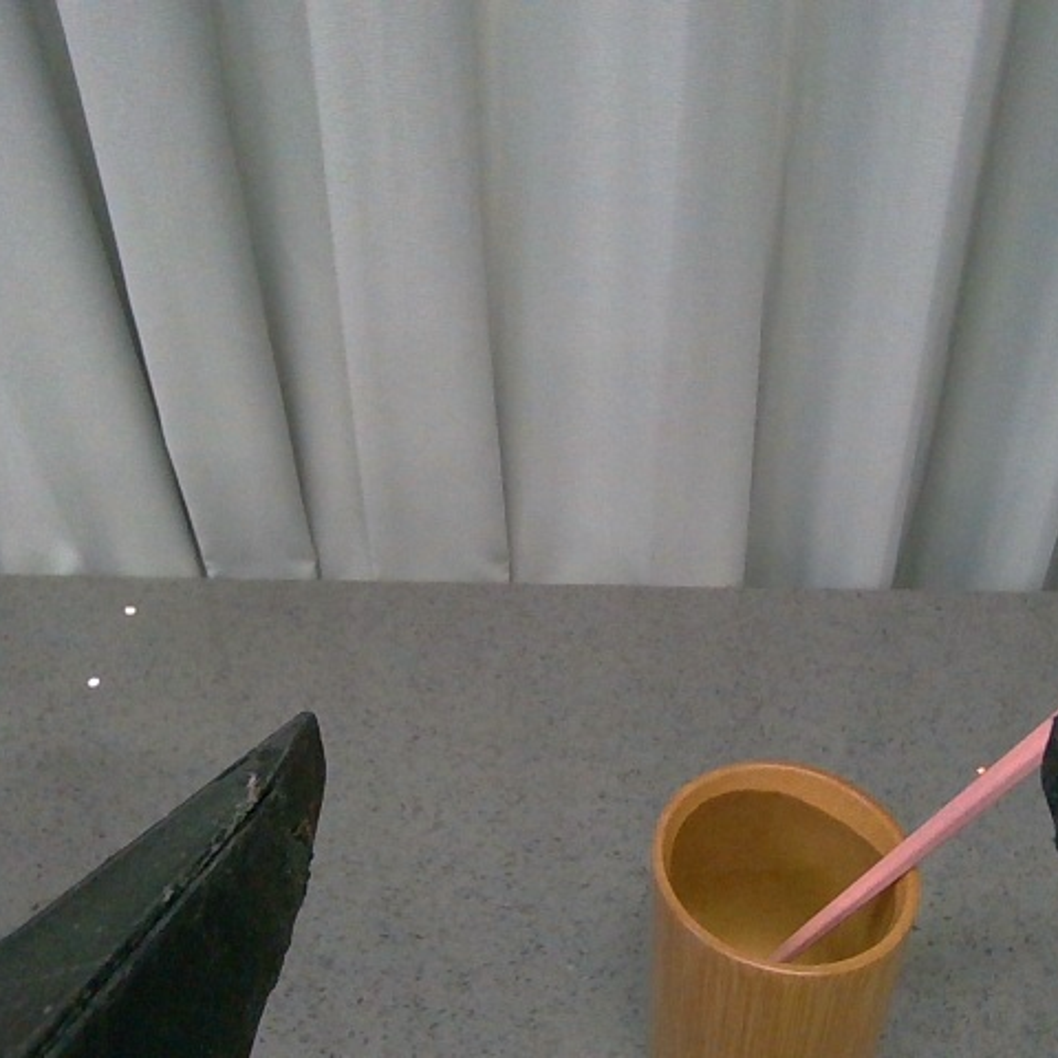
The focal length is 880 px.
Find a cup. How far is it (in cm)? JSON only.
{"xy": [761, 843], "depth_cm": 32.0}
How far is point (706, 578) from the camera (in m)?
0.635
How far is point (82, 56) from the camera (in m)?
0.453
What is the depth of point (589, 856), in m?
0.428
